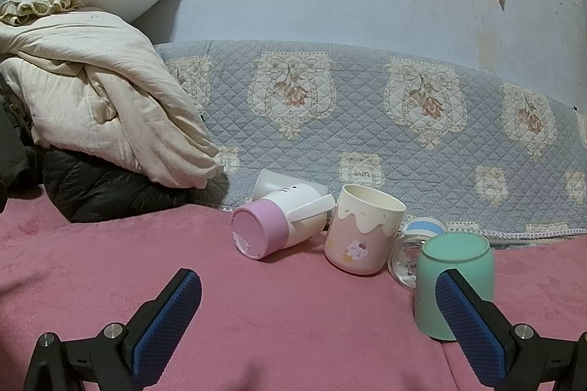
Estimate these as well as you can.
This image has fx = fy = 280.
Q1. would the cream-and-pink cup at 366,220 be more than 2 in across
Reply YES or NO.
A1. YES

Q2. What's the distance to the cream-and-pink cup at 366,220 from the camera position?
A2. about 0.306 m

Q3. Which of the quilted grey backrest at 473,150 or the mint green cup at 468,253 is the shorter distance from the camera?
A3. the mint green cup

